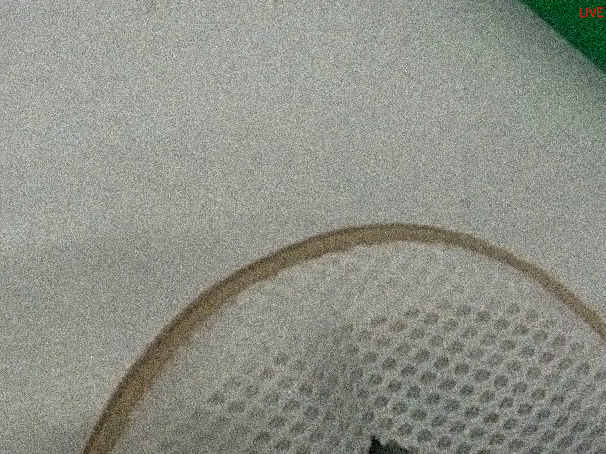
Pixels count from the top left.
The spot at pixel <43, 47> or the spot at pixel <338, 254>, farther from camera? The spot at pixel <43, 47>.
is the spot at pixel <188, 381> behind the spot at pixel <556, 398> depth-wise Nope.
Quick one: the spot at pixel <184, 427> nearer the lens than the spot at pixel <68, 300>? Yep.
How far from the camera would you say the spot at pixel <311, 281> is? About 186 mm.
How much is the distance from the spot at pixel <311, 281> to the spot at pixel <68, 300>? About 153 mm.
